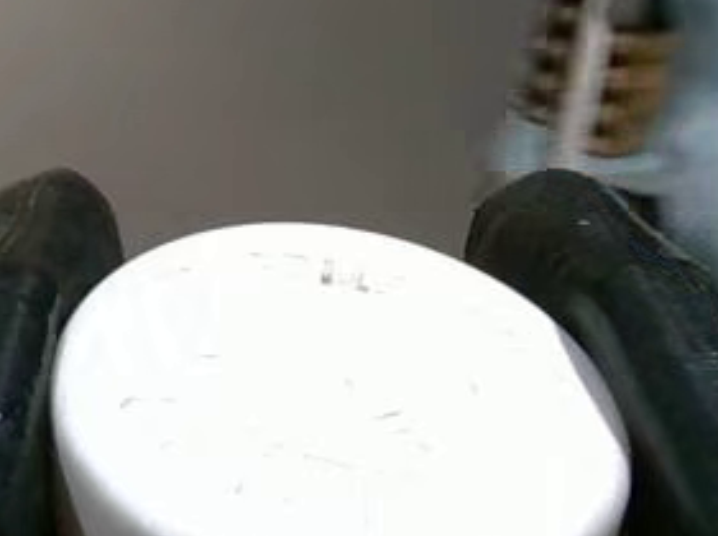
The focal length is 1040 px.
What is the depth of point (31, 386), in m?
0.06
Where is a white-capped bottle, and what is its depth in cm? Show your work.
Pixel: (336, 450)
Opposite edges: (67, 502), (627, 502)
Size in pixels = 627 - 67 = 560 px
Physical size ≈ 3.3 cm
Distance = focal length * physical size / size in pixels = 1040 * 3.3 / 560 = 6.1 cm
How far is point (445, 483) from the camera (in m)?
0.06
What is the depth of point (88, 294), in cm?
7.6
